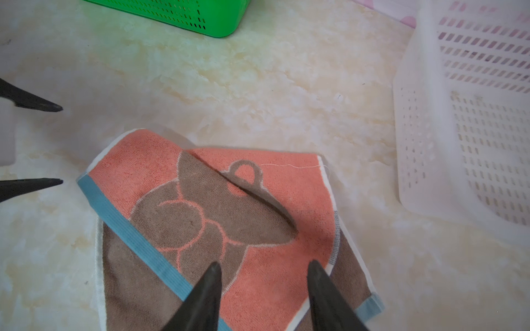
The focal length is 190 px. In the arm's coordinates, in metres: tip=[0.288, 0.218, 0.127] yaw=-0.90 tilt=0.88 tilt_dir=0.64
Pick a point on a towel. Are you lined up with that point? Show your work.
Towel: pixel (241, 208)
Going straight down, the gripper lands at: (258, 261)
Gap right in the picture ≈ -0.017 m
Gap up in the picture ≈ 0.046 m
Picture right, in the arm's axes = (cos(yaw), sin(yaw)) = (cos(-0.90), sin(-0.90)) = (0.622, -0.783)
Picture up, in the arm's axes = (-sin(yaw), cos(yaw)) = (0.783, 0.622)
Move = gap right × picture right + gap up × picture up = -0.017 × (0.622, -0.783) + 0.046 × (0.783, 0.622) = (0.025, 0.042) m
New position = tip + move = (0.288, 0.218) + (0.025, 0.042) = (0.313, 0.260) m
Distance to move = √(0.025² + 0.042²) = 0.049 m
Lined up (within 0.02 m)? 0.049 ≥ 0.02, so no
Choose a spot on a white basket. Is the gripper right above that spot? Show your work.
White basket: pixel (462, 77)
Going straight down, the gripper lands at: (258, 261)
Gap right in the picture ≈ 0.294 m
Gap up in the picture ≈ 0.222 m
Picture right, in the arm's axes = (cos(yaw), sin(yaw)) = (cos(-0.90), sin(-0.90)) = (0.622, -0.783)
Picture up, in the arm's axes = (-sin(yaw), cos(yaw)) = (0.783, 0.622)
Move = gap right × picture right + gap up × picture up = 0.294 × (0.622, -0.783) + 0.222 × (0.783, 0.622) = (0.357, -0.092) m
New position = tip + move = (0.288, 0.218) + (0.357, -0.092) = (0.645, 0.126) m
Distance to move = √(0.357² + (-0.092)²) = 0.369 m
Lined up (within 0.02 m)? 0.369 ≥ 0.02, so no
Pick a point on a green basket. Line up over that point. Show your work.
Green basket: pixel (212, 17)
Going straight down, the gripper lands at: (258, 261)
Gap right in the picture ≈ -0.067 m
Gap up in the picture ≈ 0.301 m
Picture right, in the arm's axes = (cos(yaw), sin(yaw)) = (cos(-0.90), sin(-0.90)) = (0.622, -0.783)
Picture up, in the arm's axes = (-sin(yaw), cos(yaw)) = (0.783, 0.622)
Move = gap right × picture right + gap up × picture up = -0.067 × (0.622, -0.783) + 0.301 × (0.783, 0.622) = (0.194, 0.240) m
New position = tip + move = (0.288, 0.218) + (0.194, 0.240) = (0.482, 0.458) m
Distance to move = √(0.194² + 0.240²) = 0.309 m
Lined up to begin with (within 0.02 m)? 0.309 ≥ 0.02, so no
